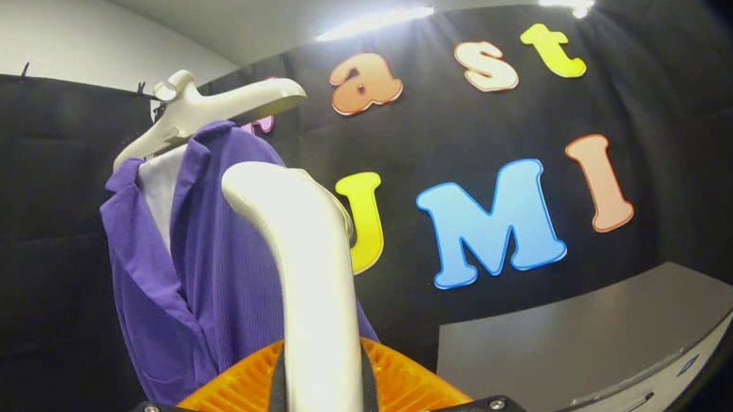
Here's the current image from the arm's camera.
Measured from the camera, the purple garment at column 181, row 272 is 31 cm away.
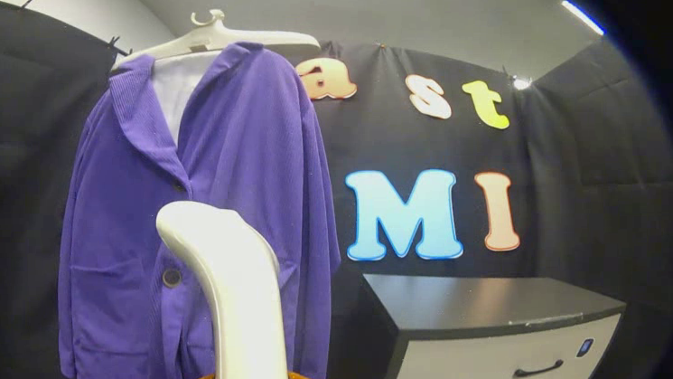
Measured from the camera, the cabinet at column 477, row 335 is 29 cm away.
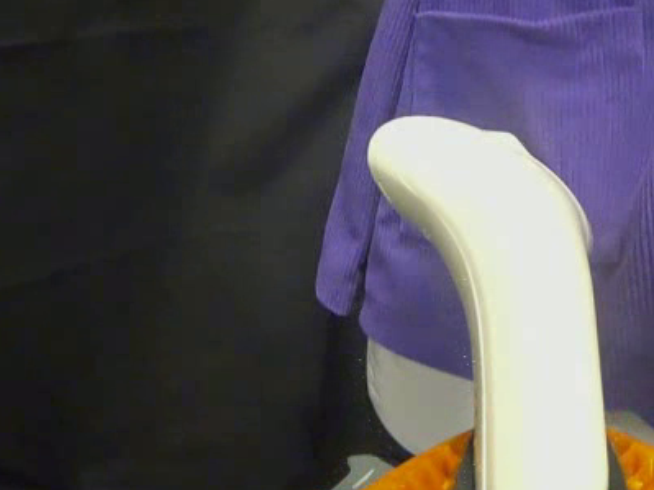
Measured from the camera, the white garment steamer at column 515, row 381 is 11 cm away.
